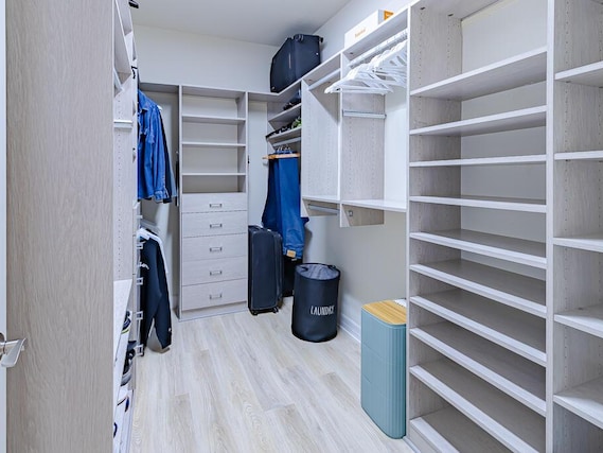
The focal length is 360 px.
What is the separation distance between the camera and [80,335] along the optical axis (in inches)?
36.8

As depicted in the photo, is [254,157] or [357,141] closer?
[357,141]

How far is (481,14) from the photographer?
173 cm

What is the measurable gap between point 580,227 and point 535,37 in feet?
2.91

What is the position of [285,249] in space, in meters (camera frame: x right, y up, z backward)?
(-0.15, -0.22, -3.39)

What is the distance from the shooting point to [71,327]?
3.03ft

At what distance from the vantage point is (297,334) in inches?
115

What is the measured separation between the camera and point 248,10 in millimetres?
2981

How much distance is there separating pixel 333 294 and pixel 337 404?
93 cm

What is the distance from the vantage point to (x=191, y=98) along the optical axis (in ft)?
11.8

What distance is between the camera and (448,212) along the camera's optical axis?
1.81 meters

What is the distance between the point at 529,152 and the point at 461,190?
1.25 ft

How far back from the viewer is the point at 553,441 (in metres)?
1.12

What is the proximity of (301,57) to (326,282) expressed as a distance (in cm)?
195

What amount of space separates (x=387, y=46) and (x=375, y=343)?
158 cm

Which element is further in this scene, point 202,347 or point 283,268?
point 283,268

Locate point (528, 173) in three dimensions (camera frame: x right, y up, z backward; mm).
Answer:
(975, 228, -1547)

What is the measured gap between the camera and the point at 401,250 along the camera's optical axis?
2.42 meters

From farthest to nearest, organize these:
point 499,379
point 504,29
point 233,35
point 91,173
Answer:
point 233,35 → point 504,29 → point 499,379 → point 91,173

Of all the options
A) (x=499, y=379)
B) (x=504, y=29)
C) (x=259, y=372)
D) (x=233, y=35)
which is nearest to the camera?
(x=499, y=379)

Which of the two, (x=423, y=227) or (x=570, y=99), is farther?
(x=423, y=227)

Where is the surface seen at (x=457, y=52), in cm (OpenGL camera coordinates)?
(78, 87, -180)

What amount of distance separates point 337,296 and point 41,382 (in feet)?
7.44
